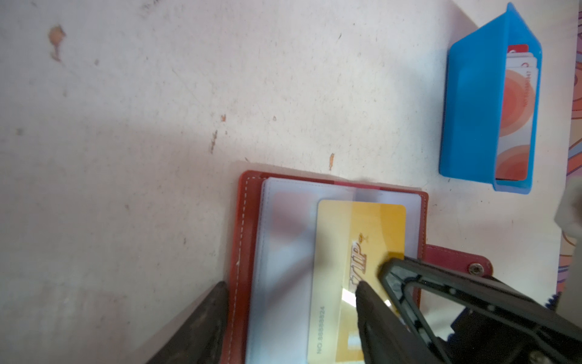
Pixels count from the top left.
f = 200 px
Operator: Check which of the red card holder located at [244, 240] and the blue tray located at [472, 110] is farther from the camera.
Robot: blue tray
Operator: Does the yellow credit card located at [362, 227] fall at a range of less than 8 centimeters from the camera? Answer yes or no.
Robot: no
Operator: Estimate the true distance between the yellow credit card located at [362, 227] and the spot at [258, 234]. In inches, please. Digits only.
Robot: 2.3
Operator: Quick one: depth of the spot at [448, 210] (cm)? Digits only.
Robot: 19.7
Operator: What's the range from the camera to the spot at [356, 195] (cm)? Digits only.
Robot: 11.6
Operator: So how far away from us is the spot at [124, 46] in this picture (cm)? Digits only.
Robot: 7.6
